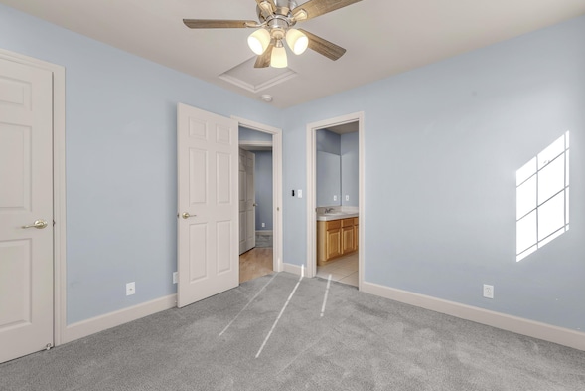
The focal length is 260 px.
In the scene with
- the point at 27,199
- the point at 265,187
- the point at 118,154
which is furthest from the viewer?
the point at 265,187

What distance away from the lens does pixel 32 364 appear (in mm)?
1849

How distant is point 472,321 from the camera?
95.7 inches

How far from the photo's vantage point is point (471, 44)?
2372 millimetres

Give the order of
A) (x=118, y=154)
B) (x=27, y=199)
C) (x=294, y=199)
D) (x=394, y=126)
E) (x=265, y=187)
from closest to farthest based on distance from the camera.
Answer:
(x=27, y=199) < (x=118, y=154) < (x=394, y=126) < (x=294, y=199) < (x=265, y=187)

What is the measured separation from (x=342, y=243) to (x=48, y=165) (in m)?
3.99

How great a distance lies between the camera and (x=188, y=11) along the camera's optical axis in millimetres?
1982

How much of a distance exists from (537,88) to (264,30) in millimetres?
2281

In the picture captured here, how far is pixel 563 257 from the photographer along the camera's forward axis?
6.74ft

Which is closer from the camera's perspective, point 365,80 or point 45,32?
point 45,32

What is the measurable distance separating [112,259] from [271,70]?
2518 mm

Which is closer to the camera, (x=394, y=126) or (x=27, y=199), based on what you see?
(x=27, y=199)

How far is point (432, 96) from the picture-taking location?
2.73 m

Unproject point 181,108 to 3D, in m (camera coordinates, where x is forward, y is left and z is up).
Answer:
(2.79, 1.18, 0.92)

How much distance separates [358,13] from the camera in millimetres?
1981

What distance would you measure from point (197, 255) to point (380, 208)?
2.19 metres

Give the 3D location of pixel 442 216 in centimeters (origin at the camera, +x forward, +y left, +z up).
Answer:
(267, -154, -21)

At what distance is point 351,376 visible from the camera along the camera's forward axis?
1.71 meters

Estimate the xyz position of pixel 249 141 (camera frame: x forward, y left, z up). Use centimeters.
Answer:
(510, 83, 104)

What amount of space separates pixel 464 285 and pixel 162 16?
3525 millimetres

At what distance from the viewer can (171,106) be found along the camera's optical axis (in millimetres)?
2837

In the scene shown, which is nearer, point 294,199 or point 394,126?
point 394,126

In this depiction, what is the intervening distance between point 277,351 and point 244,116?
283cm
